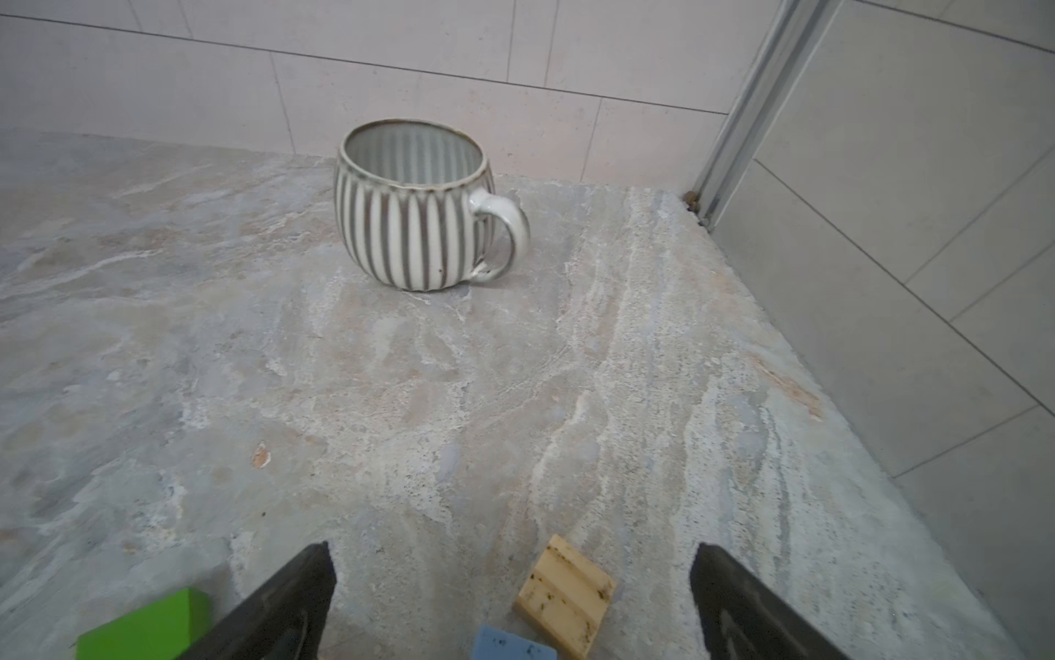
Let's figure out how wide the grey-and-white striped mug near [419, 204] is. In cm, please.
Approximately 9.4 centimetres.
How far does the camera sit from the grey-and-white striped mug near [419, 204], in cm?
Approximately 20.1 centimetres.
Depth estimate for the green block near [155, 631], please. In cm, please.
Approximately 12.0 centimetres.
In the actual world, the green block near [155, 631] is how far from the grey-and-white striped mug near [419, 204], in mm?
Approximately 191 millimetres.
